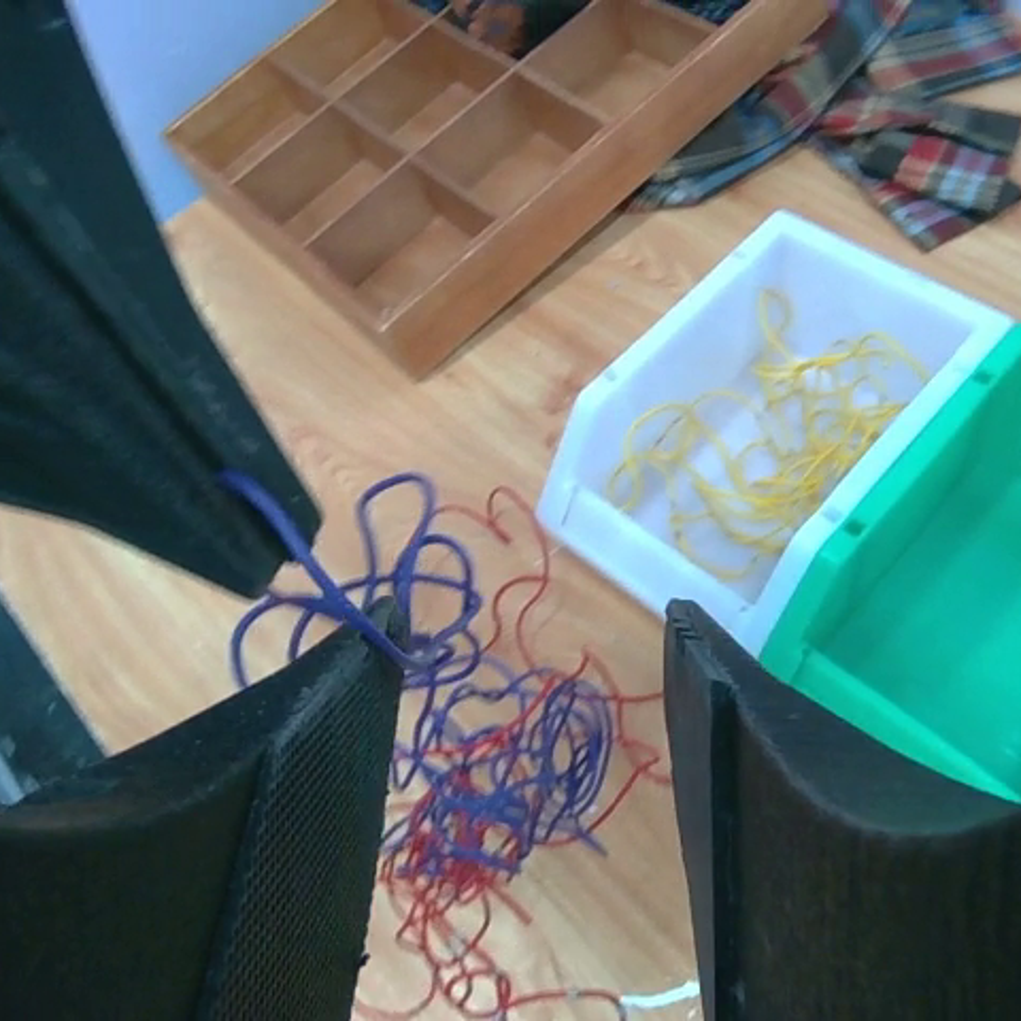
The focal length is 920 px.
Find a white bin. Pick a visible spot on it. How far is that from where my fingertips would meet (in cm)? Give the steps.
Where the fingertips would meet: at (535, 626), depth ~ 14.9 cm
White bin: at (854, 292), depth ~ 41.5 cm
Ahead = object depth - fingertip depth = 41.5 - 14.9 = 26.6 cm
Right of the fingertips ~ 13.4 cm
Down from the fingertips ~ -11.6 cm
Straight-line distance = sqrt(ahead**2 + right**2 + down**2) = sqrt(26.6**2 + 13.4**2 + (-11.6)**2) = 32.0 cm
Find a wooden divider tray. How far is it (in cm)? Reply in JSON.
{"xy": [420, 160], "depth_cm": 52.3}
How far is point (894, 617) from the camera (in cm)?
39.8
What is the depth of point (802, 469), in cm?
43.7
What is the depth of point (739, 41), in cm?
52.2
